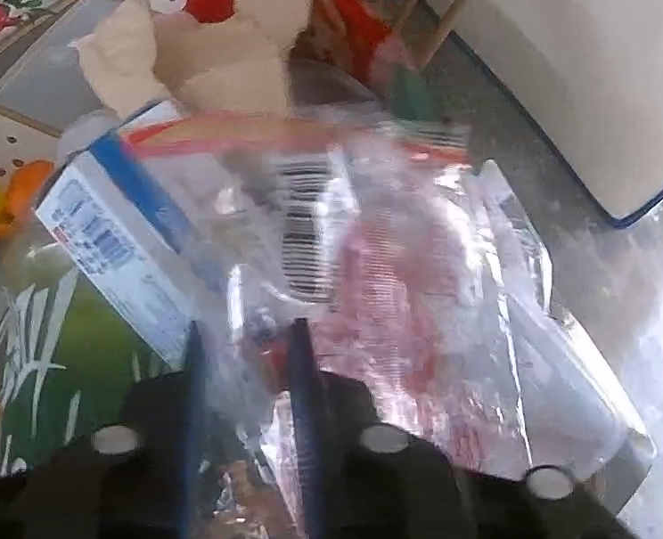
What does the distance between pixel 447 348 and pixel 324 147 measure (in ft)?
0.207

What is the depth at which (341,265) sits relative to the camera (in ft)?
0.449

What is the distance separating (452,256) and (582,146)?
5.154 ft

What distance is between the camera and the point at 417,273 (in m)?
0.143

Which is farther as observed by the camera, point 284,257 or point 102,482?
point 284,257

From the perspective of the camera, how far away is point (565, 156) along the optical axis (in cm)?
154.6

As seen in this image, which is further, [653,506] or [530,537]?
[653,506]

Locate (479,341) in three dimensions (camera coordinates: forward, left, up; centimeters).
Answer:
(14.6, -4.1, -2.0)

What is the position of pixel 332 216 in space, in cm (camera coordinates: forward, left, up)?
(14.0, 0.0, 1.3)

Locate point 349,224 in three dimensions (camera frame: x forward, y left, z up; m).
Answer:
(0.141, -0.005, 0.012)

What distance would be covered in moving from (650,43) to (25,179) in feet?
5.150

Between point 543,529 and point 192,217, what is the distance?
0.332 feet

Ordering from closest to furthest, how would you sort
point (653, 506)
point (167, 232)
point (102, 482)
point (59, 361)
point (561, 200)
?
point (102, 482) < point (167, 232) < point (59, 361) < point (653, 506) < point (561, 200)

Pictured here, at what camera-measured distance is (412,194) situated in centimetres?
15.1

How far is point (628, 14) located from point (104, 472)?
1647mm

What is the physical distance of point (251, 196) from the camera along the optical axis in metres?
0.134

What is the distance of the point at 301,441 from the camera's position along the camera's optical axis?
9.1 centimetres

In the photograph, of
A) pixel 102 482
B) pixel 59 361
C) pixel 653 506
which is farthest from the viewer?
pixel 653 506

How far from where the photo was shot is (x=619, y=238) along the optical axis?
149.3 centimetres

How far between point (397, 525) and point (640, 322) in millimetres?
1508

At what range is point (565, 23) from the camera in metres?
1.398

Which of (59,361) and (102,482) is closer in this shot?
(102,482)

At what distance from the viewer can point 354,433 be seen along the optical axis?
0.281 feet
